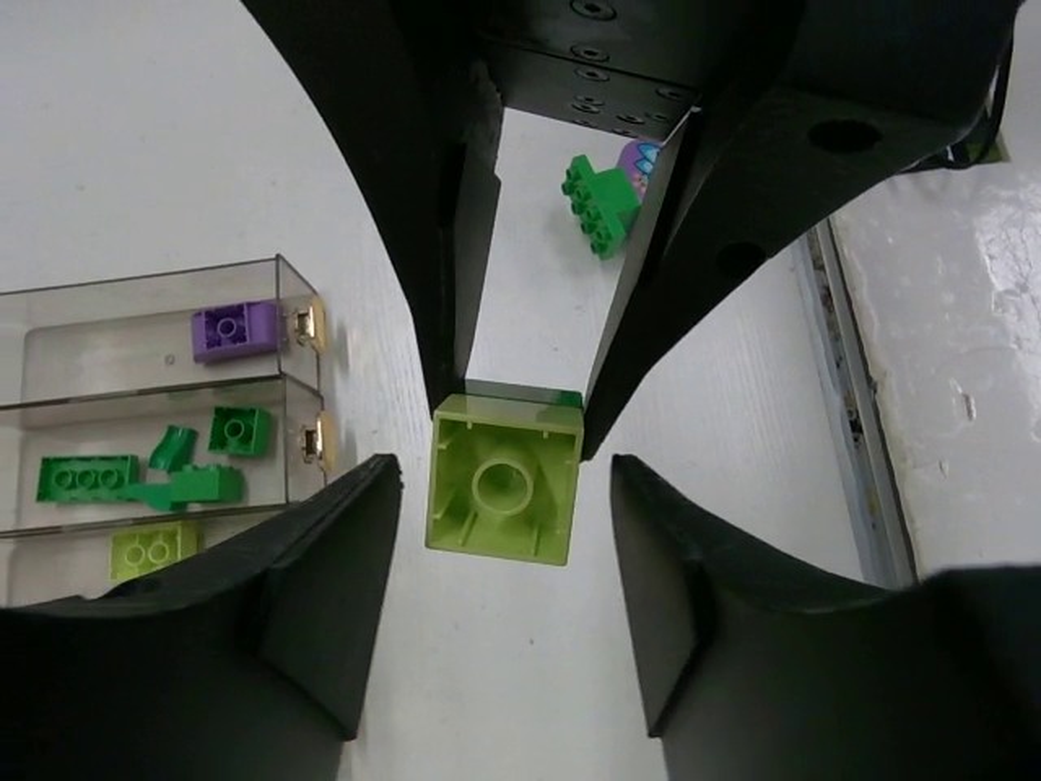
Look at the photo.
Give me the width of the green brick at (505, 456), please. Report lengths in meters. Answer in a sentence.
The real-world width of the green brick at (505, 456) is close to 0.033 metres.
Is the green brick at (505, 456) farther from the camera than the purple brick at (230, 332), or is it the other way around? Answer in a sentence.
From the camera's viewpoint, the farther of the green brick at (505, 456) and the purple brick at (230, 332) is the purple brick.
